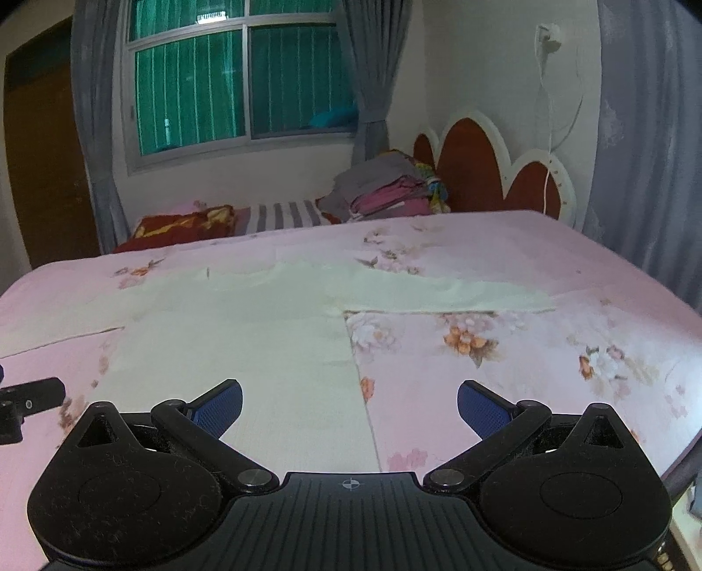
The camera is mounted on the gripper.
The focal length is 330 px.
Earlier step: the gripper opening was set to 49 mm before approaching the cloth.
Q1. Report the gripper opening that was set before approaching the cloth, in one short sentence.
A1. The gripper opening was set to 49 mm.

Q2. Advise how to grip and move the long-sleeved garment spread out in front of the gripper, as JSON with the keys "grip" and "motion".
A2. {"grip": "pinch a single edge of the fabric gently", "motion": "lift slowly and fold without dragging the sheet"}

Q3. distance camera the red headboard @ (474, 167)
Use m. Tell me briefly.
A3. Looks like 1.43 meters.

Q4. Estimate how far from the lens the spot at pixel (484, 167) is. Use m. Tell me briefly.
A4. About 1.36 meters from the camera.

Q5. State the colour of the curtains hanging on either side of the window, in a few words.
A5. Grey or bluish-grey

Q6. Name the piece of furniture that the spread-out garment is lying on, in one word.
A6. Bed

